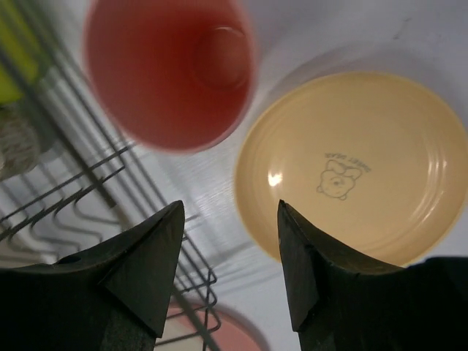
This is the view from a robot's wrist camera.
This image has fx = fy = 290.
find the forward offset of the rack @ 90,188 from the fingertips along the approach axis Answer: About 0.107 m.
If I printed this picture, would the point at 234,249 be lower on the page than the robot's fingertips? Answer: Yes.
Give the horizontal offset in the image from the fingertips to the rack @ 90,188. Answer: I'd say 0.160 m to the left.
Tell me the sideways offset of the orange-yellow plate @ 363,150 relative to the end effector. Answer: Something like 0.115 m to the right.
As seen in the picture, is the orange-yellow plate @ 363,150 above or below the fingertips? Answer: In the picture, the orange-yellow plate @ 363,150 is above the fingertips.
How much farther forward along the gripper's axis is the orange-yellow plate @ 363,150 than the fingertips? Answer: 0.101 m forward.
